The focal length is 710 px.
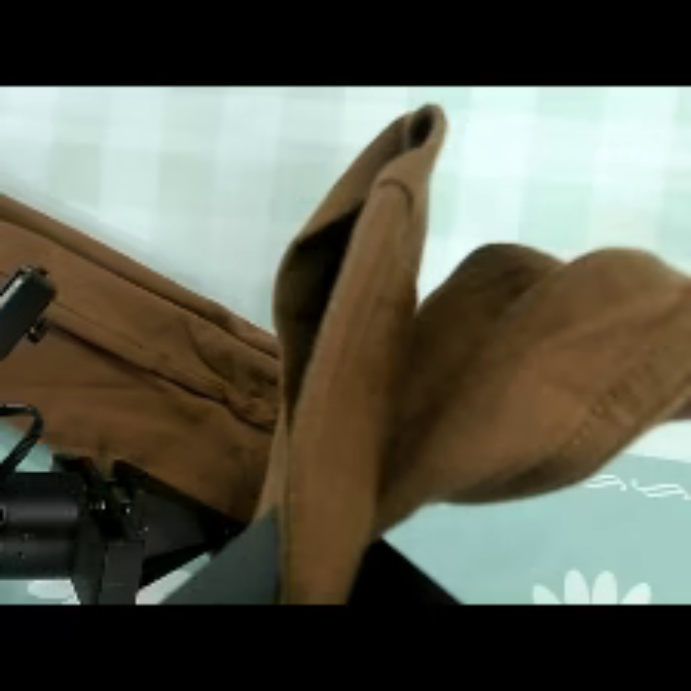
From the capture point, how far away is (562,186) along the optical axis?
1.436ft

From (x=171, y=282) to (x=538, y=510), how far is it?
27.9cm

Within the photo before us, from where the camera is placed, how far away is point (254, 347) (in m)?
0.471

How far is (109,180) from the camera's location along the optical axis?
19.15 inches

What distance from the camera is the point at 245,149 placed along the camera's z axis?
0.471m

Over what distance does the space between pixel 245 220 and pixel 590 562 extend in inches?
12.09

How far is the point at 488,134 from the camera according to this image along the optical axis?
444mm

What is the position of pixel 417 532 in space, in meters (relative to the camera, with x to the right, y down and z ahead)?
(0.074, 0.094, 0.446)

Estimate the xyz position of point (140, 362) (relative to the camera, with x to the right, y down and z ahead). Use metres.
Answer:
(-0.109, -0.015, 0.483)

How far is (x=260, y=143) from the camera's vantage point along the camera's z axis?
46.9cm

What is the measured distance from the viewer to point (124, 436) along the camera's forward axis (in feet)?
1.554

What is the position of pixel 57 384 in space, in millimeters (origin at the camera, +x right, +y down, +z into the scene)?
(-166, 0, 485)

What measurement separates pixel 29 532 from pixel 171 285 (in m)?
0.184

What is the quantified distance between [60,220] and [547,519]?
1.242 ft

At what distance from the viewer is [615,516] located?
429 millimetres

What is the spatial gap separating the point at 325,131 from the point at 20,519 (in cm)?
30.2

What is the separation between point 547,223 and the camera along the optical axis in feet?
1.440

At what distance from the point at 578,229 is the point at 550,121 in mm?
69
